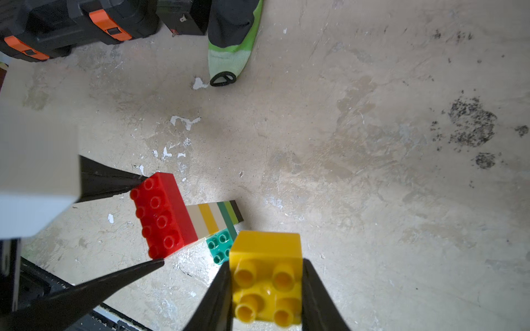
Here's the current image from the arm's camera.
Operator: Figure out the length of the red lego brick at (x=168, y=230). In cm, please.
Robot: 6.1 cm
Operator: Quick one: depth of the red lego brick at (x=168, y=230) (cm)?
Robot: 15.1 cm
Operator: Work out how far the yellow brick at (x=265, y=254) is from the red lego brick at (x=168, y=230). In cm, please.
Robot: 10.7 cm
